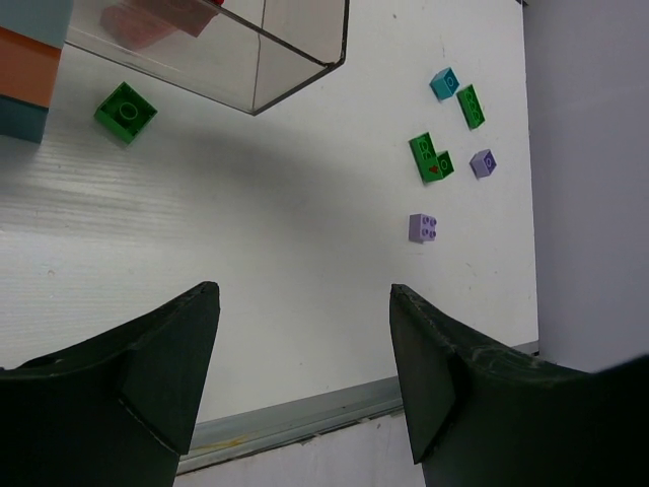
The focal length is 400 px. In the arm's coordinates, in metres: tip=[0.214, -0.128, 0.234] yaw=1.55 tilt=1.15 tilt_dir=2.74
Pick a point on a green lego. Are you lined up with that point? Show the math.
Green lego: pixel (127, 111)
Where the gripper would land if lowered straight down: (134, 293)
Error right in the picture ≈ -0.019 m
Error up in the picture ≈ 0.142 m
Picture right, in the arm's axes = (cos(yaw), sin(yaw)) = (cos(1.55), sin(1.55)) = (0.021, 1.000)
Picture up, in the arm's axes = (-sin(yaw), cos(yaw)) = (-1.000, 0.021)
Move = error right × picture right + error up × picture up = -0.019 × (0.021, 1.000) + 0.142 × (-1.000, 0.021) = (-0.142, -0.016) m
New position = tip + move = (0.214, -0.128) + (-0.142, -0.016) = (0.072, -0.144) m
Distance to move = √((-0.142)² + (-0.016)²) = 0.143 m
Lined up (within 0.02 m)? 0.143 ≥ 0.02, so no
